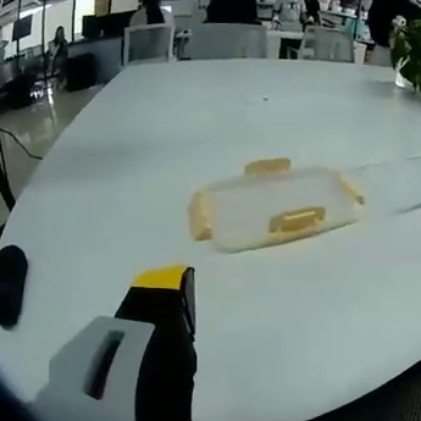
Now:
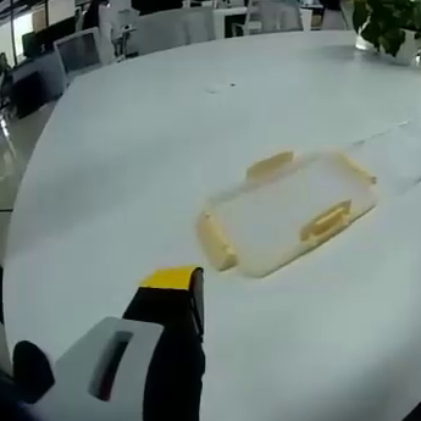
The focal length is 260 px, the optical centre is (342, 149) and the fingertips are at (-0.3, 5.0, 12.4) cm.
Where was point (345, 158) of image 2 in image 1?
[340, 175]
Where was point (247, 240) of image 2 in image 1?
[226, 222]
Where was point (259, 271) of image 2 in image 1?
[228, 248]
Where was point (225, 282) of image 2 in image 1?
[198, 250]
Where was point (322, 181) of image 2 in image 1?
[308, 188]
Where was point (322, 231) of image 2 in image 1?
[292, 229]
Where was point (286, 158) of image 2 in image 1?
[282, 164]
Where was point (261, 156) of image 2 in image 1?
[260, 157]
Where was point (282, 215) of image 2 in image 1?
[264, 210]
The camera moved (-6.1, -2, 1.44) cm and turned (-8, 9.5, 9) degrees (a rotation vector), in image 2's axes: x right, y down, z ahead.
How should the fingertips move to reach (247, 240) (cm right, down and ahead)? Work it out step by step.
In image 1: (226, 222)
Lens distortion: large, but it mostly cancels out here
Without the rotation = (226, 222) rotated by (8, -9.5, -9) degrees = (186, 210)
Disparity in x = 186 − 247 = -61 px
Pixels from centre = 186 − 342 = -156 px
Depth = (focal length × move right − pixels from centre × move ahead) / disparity = (260 × (-6.1) − (-156) × 1.44) / (-61) = (-1586 − (-224.64)) / (-61) = -1361.36 / (-61) = 22.3 cm
Right of the camera ≈ -8.9 cm
Down from the camera ≈ 8.6 cm
Offset = (right, down, depth) − fingertips = (-8.9, 8.6, 22.3) − (-0.3, 5.0, 12.4) = (-8.6, 3.6, 9.9) cm
Would the fingertips close on that exact spot? no
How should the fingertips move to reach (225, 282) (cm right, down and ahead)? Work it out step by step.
In image 1: (198, 250)
Lens distortion: too large to triangulate
Depth ≈ 18.1 cm
Right of the camera ≈ -9.8 cm
Down from the camera ≈ 11.2 cm
Offset = (right, down, depth) − fingertips = (-9.8, 11.2, 18.1) − (-0.3, 5.0, 12.4) = (-9.5, 6.2, 5.7) cm
Would the fingertips close on that exact spot? no
